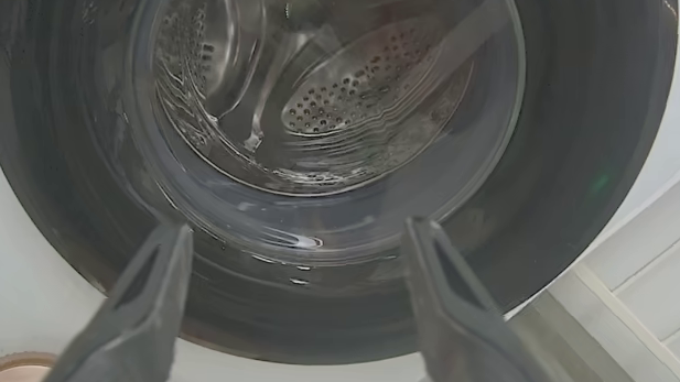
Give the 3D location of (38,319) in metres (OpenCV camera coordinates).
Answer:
(-0.304, 0.130, 0.523)

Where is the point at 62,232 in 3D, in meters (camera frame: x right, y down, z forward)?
(-0.231, 0.035, 0.435)

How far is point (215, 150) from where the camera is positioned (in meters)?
0.494

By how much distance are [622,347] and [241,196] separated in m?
1.880

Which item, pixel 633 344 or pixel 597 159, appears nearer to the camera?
pixel 597 159

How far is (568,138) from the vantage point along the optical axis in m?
0.423

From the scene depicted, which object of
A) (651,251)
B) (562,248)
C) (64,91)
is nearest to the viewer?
(64,91)

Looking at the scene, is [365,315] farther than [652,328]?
No

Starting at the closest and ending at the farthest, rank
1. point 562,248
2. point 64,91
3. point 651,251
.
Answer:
1. point 64,91
2. point 562,248
3. point 651,251

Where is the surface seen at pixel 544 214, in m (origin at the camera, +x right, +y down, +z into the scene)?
(0.165, 0.019, 0.451)

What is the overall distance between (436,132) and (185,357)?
13.69 inches

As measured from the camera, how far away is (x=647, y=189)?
50.2cm

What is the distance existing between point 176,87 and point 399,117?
0.196 m

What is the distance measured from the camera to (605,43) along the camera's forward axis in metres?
0.381

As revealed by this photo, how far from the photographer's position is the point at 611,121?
407 millimetres

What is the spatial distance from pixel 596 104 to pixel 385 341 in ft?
0.876

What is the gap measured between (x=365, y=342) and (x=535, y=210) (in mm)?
190

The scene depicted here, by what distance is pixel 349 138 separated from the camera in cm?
50.9

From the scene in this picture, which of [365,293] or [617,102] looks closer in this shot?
[617,102]

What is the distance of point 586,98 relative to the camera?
1.328ft

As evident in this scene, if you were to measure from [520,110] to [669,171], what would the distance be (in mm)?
173

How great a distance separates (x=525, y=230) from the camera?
1.508 feet

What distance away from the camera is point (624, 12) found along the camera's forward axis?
366mm
